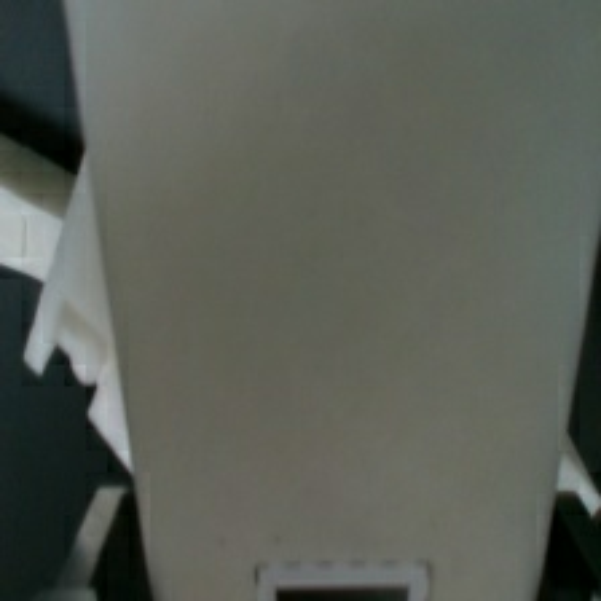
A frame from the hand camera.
| closest between the spot at 17,25 and the spot at 79,508 | The spot at 17,25. |
| depth reading for the spot at 4,570 | 11 in. |
| real distance the spot at 586,385 to the spot at 52,159 | 12 in. |
| camera range to the spot at 87,465 | 10 in. |
